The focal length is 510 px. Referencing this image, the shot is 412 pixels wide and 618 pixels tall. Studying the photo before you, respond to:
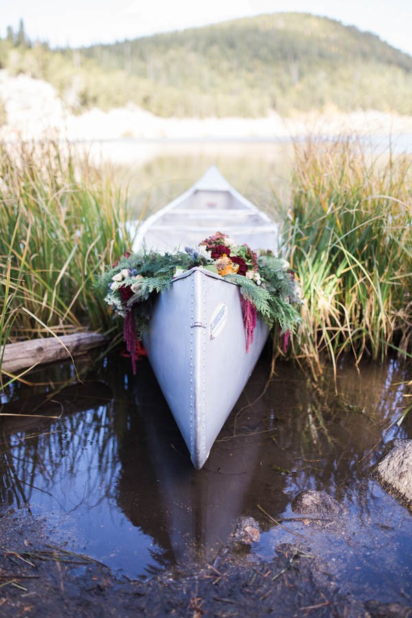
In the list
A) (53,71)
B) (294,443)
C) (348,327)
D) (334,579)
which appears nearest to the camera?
(334,579)

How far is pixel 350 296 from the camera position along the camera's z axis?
427cm

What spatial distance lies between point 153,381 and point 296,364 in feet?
4.01

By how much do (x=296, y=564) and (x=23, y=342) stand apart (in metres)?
2.70

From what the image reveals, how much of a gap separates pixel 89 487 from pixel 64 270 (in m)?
1.87

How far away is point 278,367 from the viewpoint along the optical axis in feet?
14.3

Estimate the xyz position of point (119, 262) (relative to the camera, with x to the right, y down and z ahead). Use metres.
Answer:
(-0.63, -0.34, 3.75)

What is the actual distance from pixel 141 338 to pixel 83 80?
80173 mm

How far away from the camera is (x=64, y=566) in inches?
87.0

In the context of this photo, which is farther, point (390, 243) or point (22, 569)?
point (390, 243)

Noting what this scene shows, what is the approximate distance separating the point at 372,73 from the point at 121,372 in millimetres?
86410

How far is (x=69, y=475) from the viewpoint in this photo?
2.93 metres

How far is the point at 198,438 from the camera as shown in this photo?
2.74 meters

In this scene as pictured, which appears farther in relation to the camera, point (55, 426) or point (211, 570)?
point (55, 426)

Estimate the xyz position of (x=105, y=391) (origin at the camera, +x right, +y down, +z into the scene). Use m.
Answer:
(-0.79, 0.64, 4.02)

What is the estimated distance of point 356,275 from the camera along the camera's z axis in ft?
14.1

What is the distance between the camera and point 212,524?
251 cm

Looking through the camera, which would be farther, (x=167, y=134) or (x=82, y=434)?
(x=167, y=134)

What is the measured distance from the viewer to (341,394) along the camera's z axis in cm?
390

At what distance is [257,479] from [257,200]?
4.10 metres

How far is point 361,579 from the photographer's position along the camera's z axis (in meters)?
2.14

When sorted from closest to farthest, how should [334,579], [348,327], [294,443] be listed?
[334,579] → [294,443] → [348,327]

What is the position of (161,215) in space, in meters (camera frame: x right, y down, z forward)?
(-0.55, -1.14, 6.21)
